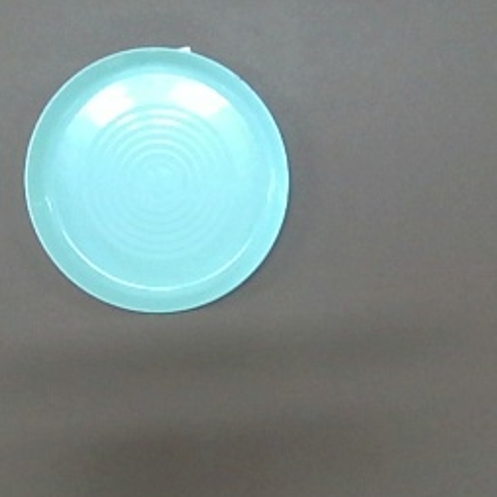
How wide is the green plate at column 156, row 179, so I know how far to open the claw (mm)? Approximately 186 mm
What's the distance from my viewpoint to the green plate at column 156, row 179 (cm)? Approximately 54 cm
